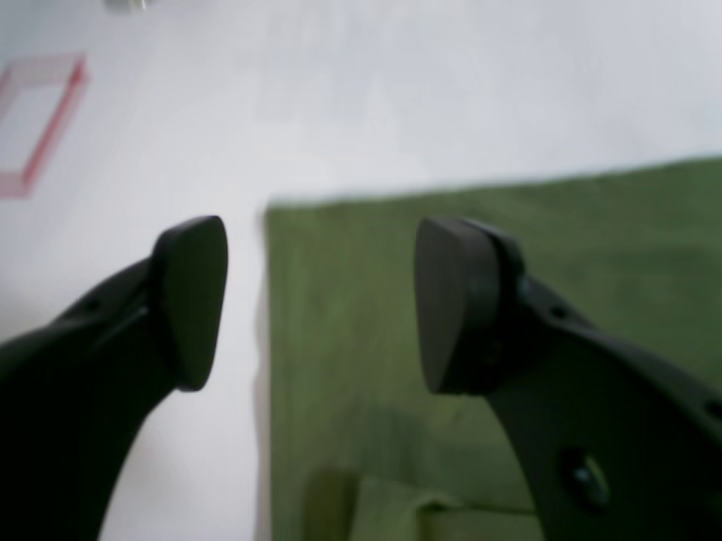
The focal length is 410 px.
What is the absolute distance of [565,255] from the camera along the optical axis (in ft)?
0.790

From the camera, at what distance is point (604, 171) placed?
0.258 meters

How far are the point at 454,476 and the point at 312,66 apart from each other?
0.306 metres

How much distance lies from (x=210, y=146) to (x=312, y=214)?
0.109 meters

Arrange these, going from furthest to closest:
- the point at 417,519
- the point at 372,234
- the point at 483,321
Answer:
the point at 372,234, the point at 417,519, the point at 483,321

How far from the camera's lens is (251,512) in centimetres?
19.4

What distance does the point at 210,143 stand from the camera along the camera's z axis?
1.010 ft

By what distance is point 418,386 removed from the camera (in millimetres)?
214

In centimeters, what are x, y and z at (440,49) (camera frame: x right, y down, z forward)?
(6.0, -16.8, 31.9)

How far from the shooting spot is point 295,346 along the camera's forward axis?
23.0 centimetres

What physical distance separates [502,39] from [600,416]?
0.324 m

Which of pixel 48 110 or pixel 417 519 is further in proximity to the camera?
pixel 48 110

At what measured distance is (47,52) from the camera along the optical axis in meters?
0.386

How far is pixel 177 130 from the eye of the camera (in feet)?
1.047

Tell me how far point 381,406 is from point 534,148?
0.617 ft

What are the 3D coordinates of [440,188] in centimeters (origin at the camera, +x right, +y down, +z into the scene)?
(5.0, -5.2, 26.5)

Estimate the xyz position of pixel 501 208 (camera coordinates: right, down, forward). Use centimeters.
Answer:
(8.4, -3.7, 25.5)

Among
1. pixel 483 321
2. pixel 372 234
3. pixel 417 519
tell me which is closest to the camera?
pixel 483 321

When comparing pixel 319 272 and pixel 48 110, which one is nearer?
pixel 319 272

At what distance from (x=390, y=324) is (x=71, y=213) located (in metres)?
0.256

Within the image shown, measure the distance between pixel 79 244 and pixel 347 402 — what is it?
22.5cm

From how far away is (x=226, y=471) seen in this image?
0.203 meters

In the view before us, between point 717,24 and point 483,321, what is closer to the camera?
point 483,321
